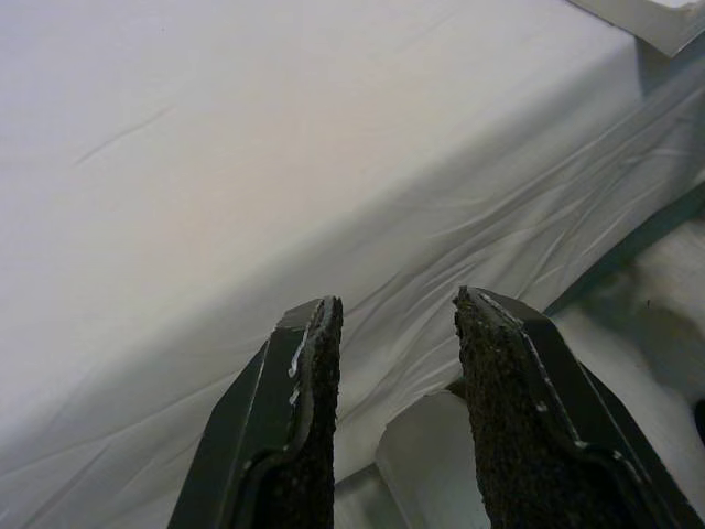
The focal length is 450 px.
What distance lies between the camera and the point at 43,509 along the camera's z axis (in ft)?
0.67

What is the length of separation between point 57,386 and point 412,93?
205 millimetres

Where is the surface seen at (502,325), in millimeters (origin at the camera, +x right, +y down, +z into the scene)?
(26, 10, 77)

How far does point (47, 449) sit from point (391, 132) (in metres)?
0.21

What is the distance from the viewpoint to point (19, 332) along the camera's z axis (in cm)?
19.2

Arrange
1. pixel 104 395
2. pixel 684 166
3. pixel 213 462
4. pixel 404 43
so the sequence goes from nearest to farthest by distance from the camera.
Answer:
pixel 213 462 → pixel 104 395 → pixel 404 43 → pixel 684 166

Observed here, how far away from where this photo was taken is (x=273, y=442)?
0.200ft

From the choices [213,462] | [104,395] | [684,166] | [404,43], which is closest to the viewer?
[213,462]

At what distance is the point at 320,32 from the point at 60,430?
9.28 inches

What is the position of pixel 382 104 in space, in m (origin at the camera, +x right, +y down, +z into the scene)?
(0.015, -0.081, 0.214)

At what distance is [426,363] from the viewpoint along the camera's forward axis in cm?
29.8

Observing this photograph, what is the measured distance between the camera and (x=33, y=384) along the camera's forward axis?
7.23 inches

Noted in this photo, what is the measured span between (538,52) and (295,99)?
12.1 centimetres

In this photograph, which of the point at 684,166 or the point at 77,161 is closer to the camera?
the point at 77,161

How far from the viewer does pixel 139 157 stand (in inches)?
8.94

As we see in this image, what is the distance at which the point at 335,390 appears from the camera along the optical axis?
0.314 ft

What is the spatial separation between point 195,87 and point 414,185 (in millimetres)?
139

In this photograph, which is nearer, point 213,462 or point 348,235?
point 213,462

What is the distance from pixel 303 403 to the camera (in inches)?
2.64

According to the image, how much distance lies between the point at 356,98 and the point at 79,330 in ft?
0.54

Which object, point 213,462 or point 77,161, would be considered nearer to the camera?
point 213,462

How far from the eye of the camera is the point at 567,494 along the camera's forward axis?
60mm

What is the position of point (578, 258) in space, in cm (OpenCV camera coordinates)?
(16.6, -0.9, 32.1)
